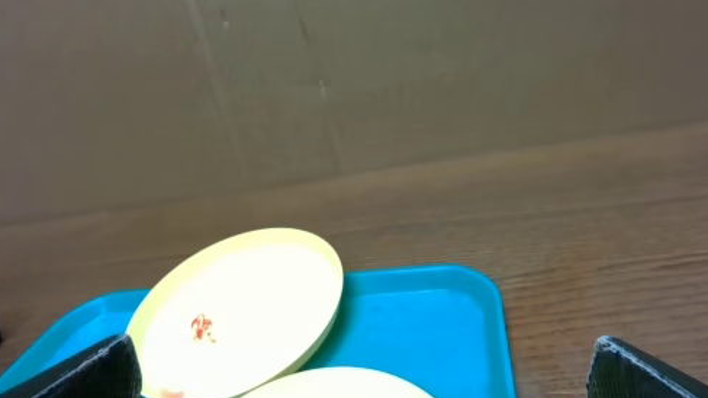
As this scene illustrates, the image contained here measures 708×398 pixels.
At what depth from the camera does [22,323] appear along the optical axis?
50.7 centimetres

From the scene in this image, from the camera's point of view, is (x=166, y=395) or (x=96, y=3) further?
(x=96, y=3)

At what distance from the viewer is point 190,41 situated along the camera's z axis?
61.6 centimetres

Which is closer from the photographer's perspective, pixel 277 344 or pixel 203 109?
pixel 277 344

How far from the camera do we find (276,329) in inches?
15.26

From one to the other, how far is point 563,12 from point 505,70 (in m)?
0.088

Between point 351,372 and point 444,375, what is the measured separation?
2.52 inches

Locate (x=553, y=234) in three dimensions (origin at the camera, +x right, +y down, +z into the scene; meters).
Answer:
(0.181, 0.032, 0.424)

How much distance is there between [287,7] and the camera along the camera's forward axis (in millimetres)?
577

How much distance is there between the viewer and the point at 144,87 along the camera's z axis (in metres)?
0.658

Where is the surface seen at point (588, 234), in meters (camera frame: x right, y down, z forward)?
(0.207, 0.031, 0.412)

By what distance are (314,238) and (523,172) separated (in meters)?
0.266

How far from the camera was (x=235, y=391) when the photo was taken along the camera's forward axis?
30.8 cm

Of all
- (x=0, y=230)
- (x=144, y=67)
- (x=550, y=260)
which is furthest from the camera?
(x=0, y=230)

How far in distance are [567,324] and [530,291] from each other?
0.142ft

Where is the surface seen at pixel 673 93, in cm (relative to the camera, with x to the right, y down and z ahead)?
(38.1, -12.5, 54.6)

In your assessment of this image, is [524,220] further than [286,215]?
No

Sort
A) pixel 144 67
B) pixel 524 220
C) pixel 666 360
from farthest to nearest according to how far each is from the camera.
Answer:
pixel 144 67 → pixel 524 220 → pixel 666 360

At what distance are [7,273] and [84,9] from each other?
0.364m

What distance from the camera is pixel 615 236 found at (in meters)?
0.401

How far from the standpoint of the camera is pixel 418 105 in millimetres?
604

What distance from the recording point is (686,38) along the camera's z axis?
518mm

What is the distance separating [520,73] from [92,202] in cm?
67.5
